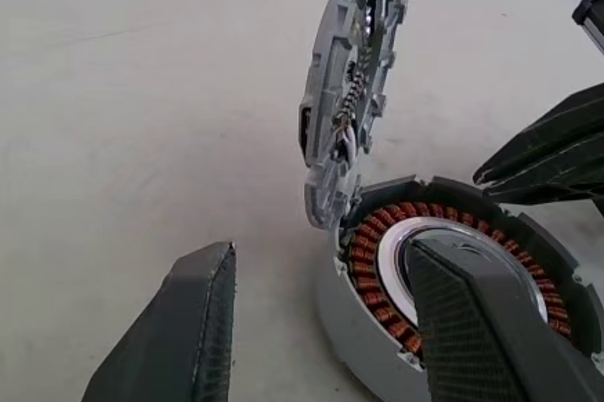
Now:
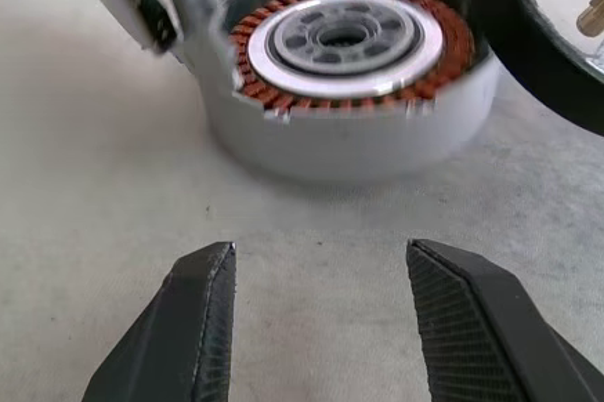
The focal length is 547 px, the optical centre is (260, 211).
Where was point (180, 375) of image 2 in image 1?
on the gripper
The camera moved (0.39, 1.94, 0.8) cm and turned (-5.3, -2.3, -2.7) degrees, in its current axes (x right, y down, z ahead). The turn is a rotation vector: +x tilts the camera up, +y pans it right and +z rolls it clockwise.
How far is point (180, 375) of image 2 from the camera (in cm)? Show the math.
In image 1: it moves with the camera, so can't triangulate
Estimated depth ≈ 6.4 cm
